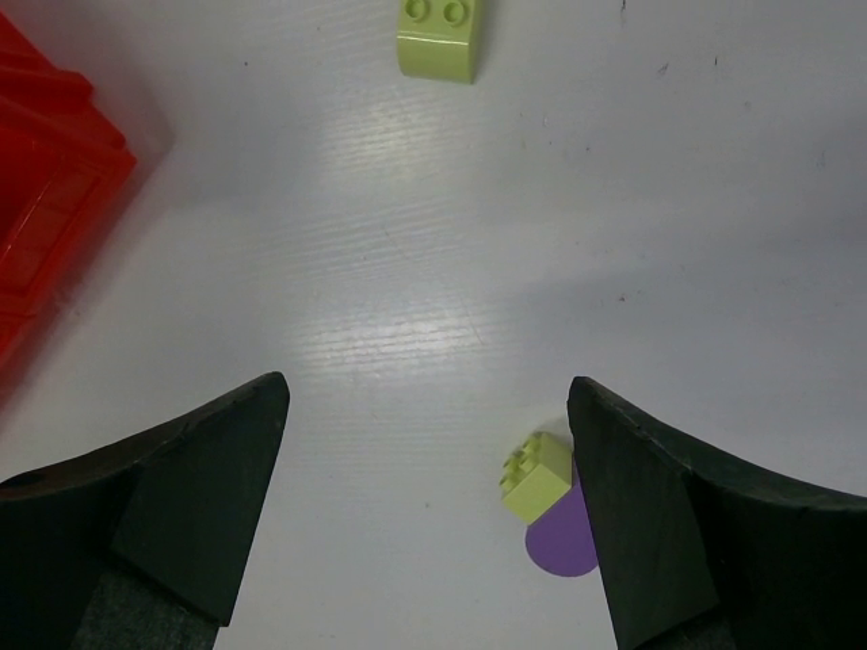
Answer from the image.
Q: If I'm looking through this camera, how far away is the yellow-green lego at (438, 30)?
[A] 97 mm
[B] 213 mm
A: B
